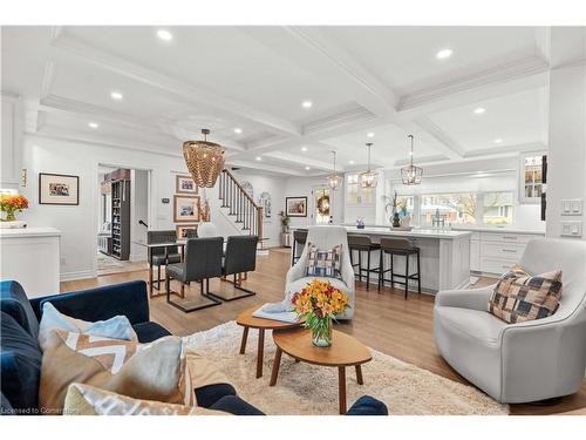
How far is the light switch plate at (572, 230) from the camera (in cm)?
240.3
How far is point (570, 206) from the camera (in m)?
2.40
